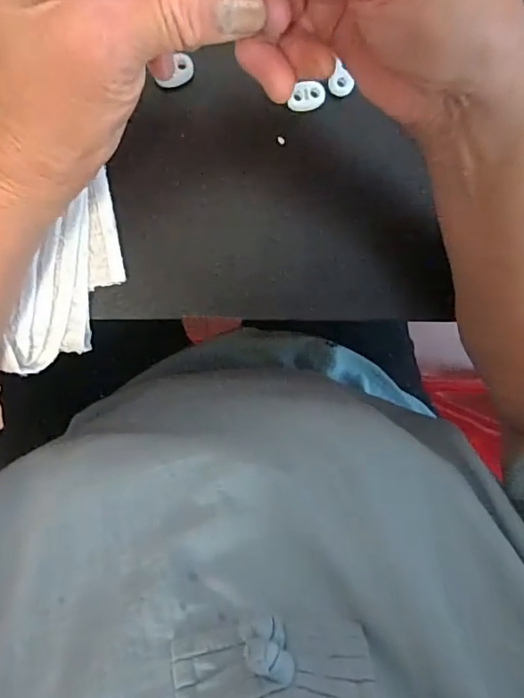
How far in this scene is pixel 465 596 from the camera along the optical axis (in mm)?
205

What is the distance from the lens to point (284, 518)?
244mm

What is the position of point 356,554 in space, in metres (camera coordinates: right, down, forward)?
(0.040, 0.087, 0.223)

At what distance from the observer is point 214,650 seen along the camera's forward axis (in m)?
0.198

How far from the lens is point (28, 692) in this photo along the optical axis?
19.2 cm

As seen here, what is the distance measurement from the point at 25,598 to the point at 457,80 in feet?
0.899

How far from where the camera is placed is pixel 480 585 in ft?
0.685

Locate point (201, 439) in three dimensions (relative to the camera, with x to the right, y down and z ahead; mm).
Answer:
(-34, 52, 299)

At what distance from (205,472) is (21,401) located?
12.76 inches

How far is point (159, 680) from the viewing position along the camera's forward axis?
0.192 m

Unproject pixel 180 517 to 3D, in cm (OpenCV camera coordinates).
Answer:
(-3.9, 8.1, 25.1)

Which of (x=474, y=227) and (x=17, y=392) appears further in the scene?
(x=17, y=392)

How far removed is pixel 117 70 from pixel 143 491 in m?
0.188

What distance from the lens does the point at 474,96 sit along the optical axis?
20.4 cm

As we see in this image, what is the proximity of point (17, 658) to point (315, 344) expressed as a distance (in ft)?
1.075

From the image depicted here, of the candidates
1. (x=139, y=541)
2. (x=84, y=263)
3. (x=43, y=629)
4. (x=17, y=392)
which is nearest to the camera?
(x=43, y=629)

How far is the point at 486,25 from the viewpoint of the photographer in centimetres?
18.3

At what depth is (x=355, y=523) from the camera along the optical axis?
234 millimetres

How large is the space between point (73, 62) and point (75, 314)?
0.482 feet

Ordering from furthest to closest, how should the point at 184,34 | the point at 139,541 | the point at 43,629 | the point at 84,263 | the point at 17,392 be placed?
the point at 17,392 > the point at 84,263 > the point at 139,541 > the point at 43,629 > the point at 184,34

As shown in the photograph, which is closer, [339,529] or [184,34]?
[184,34]

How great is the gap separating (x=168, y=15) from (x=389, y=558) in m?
0.221

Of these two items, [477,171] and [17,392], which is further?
[17,392]
